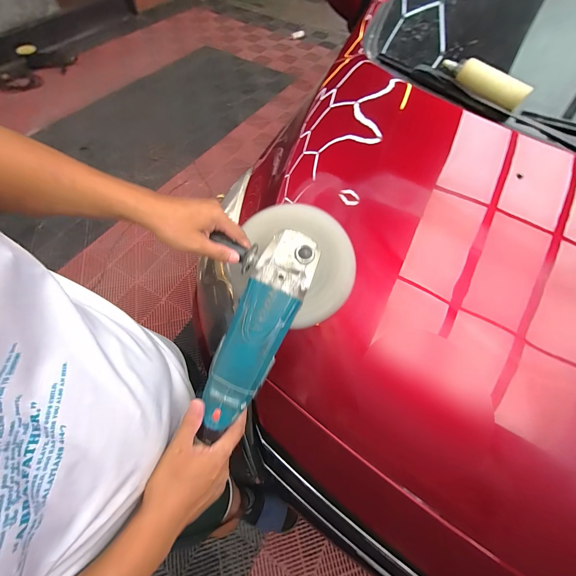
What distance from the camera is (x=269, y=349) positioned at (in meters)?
0.37

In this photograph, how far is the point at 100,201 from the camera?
1.091 feet

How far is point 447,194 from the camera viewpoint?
2030 mm

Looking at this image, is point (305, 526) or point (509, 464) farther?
point (305, 526)

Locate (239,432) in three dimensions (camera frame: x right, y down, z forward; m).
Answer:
(-0.069, 0.203, 0.374)

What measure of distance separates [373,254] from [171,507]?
49.0 cm

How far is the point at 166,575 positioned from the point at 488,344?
150.3cm

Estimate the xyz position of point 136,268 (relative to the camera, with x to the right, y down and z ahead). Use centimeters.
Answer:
(-86.8, -11.1, 152.7)

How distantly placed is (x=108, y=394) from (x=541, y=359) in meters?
1.50

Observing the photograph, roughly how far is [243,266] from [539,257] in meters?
2.15

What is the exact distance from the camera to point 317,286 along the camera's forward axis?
0.49 metres

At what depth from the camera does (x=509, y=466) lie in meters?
0.64

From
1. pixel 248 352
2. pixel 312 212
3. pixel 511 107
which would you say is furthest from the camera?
pixel 511 107

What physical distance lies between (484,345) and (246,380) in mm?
1203

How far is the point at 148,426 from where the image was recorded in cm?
29.6

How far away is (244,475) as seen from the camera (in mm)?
1050

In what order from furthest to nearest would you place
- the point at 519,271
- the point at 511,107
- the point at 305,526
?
1. the point at 519,271
2. the point at 305,526
3. the point at 511,107

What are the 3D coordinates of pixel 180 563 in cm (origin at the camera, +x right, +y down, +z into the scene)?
(-38.2, 98.1, 94.6)

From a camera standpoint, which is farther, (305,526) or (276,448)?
(305,526)

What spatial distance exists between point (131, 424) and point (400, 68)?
946 mm

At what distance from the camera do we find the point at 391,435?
72.5cm

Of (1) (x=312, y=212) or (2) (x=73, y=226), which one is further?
(2) (x=73, y=226)

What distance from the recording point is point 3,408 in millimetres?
186
